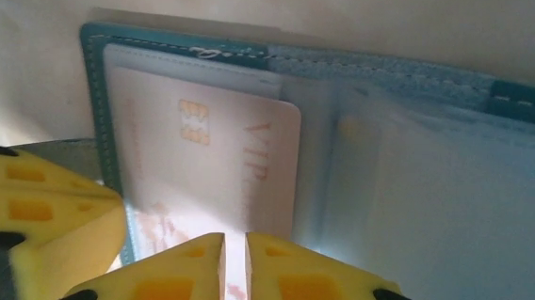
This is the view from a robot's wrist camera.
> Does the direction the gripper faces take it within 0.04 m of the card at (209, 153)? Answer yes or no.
yes
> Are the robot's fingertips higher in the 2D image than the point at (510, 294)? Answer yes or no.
yes
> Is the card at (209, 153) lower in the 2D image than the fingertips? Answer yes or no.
no
